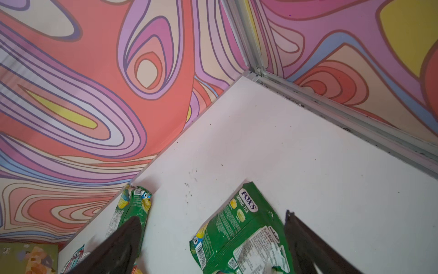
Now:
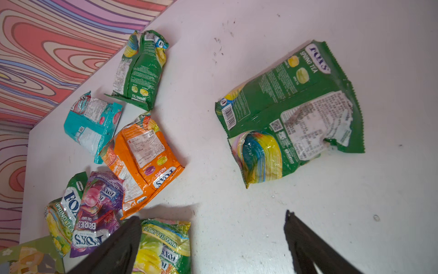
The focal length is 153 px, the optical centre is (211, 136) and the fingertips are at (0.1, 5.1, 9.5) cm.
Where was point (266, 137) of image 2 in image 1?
out of view
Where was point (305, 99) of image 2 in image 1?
[245, 236]
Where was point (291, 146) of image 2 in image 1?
out of view
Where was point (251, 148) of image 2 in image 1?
out of view
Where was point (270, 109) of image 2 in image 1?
[226, 248]
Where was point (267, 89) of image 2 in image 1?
[221, 229]
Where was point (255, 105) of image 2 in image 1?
[216, 244]
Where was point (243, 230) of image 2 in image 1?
out of view
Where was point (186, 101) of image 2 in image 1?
[167, 242]
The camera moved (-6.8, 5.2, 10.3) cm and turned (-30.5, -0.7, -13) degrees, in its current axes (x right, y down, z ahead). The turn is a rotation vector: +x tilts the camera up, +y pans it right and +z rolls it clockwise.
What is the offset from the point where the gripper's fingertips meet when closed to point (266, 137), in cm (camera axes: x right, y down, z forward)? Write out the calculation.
Same point in image 1: out of view, so can't triangulate
Depth ~ 19.2 cm
Right of the camera = (x - centre x) * depth / focal length = (266 - 211) * 19.2 / 153 = 6.9 cm
Down from the camera = (y - centre y) * depth / focal length = (137 - 136) * 19.2 / 153 = 0.1 cm
From the fingertips = (right, down, depth) - fingertips = (6.9, 0.1, 19.2) - (0.1, 5.1, 9.5) = (6.8, -5.0, 9.7) cm
Between the fingers? no
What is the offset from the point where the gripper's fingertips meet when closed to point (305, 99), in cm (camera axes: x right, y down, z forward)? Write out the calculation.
Same point in image 1: (245, 236)
Lens distortion: small
Without the rotation = (245, 236) rotated by (30.5, 0.7, 13) degrees = (230, 148)
Shift in x = 230 - 305 = -75 px
Pixels from centre = 230 - 211 = 19 px
Depth = (focal length * move right - pixels from centre * move ahead) / shift = (153 * (-6.8) - 19 * 10.3) / (-75) = (-1040.4 - 195.7) / (-75) = -1236.1 / (-75) = 16.5 cm
Right of the camera ~ 10.1 cm
Down from the camera ~ -3.8 cm
From the fingertips = (right, down, depth) - fingertips = (10.1, -3.8, 16.5) - (0.1, 5.1, 9.5) = (10.0, -8.9, 7.0) cm
Between the fingers? no
